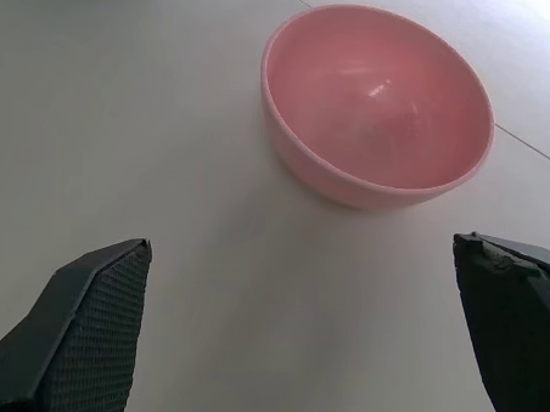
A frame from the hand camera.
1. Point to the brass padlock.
Not visible
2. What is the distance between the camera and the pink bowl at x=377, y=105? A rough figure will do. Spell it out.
Three hundred sixteen millimetres
